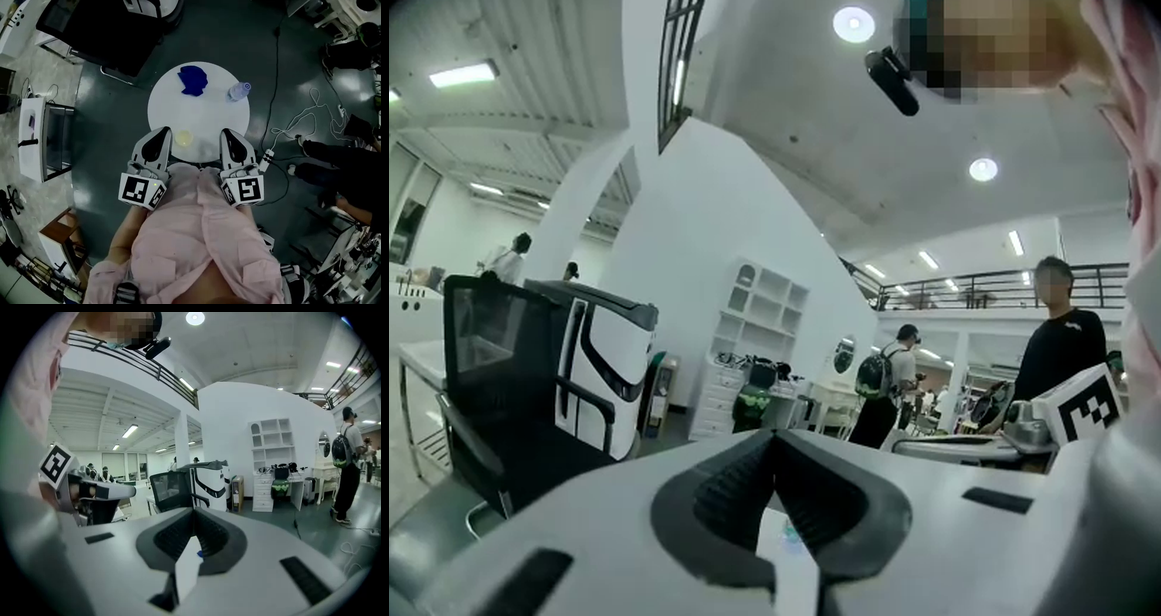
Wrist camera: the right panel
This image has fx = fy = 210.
Pixel (757, 299): less than 2 m from camera?
A) Yes
B) No
Answer: B
Estimate how far from the lens pixel (862, 233) is.
A) 0.92 m
B) 7.10 m
C) 3.59 m
D) 1.81 m
Answer: B
distance from camera to pixel (761, 367)?
A) 1.89 m
B) 0.88 m
C) 0.19 m
D) 0.41 m
Answer: A
From the camera, how far is pixel (870, 324)?
A) 5.73 m
B) 3.45 m
C) 1.25 m
D) 2.07 m
Answer: B
What's farther from the viewpoint: pixel (761, 273) or pixel (601, 188)?
A) pixel (761, 273)
B) pixel (601, 188)
Answer: A
I want to know how far pixel (857, 139) is from the camera.
A) 4.03 m
B) 5.73 m
Answer: A
how far pixel (601, 188) from pixel (862, 233)
A) 7.50 m
B) 4.46 m
Answer: A
